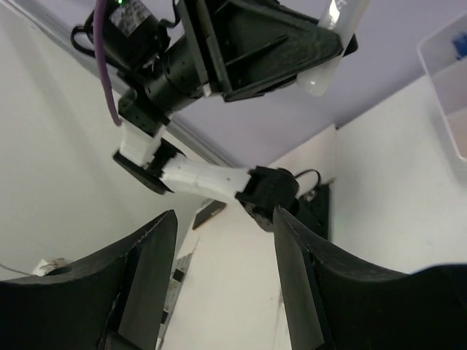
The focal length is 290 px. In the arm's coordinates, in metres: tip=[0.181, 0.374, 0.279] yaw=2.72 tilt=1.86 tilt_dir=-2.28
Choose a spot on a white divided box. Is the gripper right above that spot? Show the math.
White divided box: pixel (446, 71)
Where the gripper would land: below the image
Error right in the image ≈ 0.199 m
Error up in the image ≈ 0.204 m
Image right, in the arm's axes = (cos(yaw), sin(yaw)) = (cos(2.72), sin(2.72)) = (-0.912, 0.409)
Image up, in the arm's axes = (-sin(yaw), cos(yaw)) = (-0.409, -0.912)
Move = error right × image right + error up × image up = 0.199 × (-0.912, 0.409) + 0.204 × (-0.409, -0.912) = (-0.265, -0.105) m
Goal = tip + move = (0.181, 0.374) + (-0.265, -0.105) = (-0.084, 0.269) m
Length of the move = √((-0.265)² + (-0.105)²) = 0.285 m
Lined up (within 0.02 m)? 0.285 ≥ 0.02, so no
